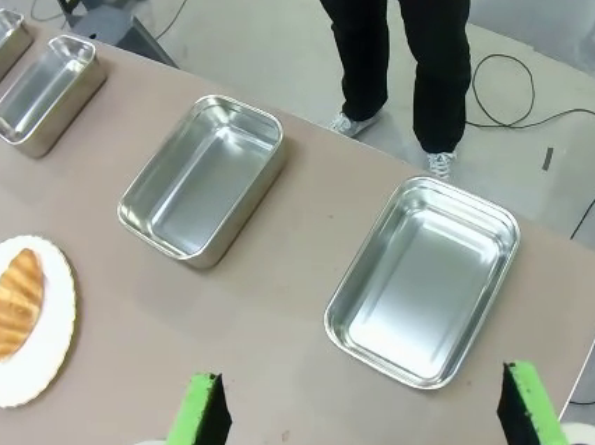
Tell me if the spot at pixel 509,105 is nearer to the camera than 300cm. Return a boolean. True
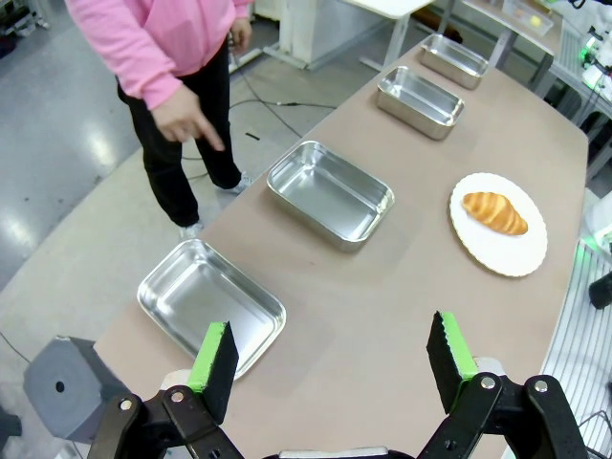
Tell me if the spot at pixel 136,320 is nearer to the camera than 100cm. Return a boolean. True
